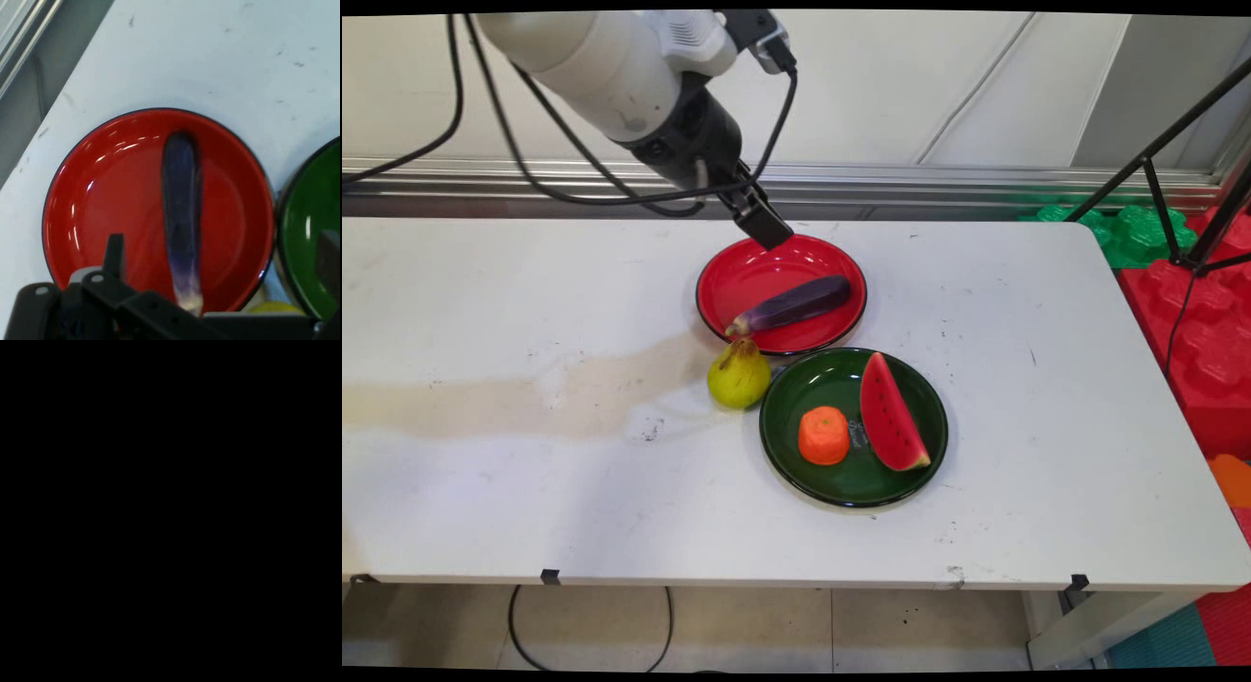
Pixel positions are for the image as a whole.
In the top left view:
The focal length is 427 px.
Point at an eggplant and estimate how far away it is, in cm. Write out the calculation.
Location: (182, 199)
Edges: (164, 224), (199, 223)
Apparent span = sqrt((199 - 164)**2 + (224 - 223)**2) = 35 px
Physical span ~ 3.5 cm
Depth = focal length * physical span / apparent span = 427 * 3.5 / 35 = 42.7 cm
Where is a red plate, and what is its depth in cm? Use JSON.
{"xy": [103, 199], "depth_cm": 49.1}
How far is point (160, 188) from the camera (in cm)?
44.8
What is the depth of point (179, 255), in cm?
41.6
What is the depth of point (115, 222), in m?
0.48
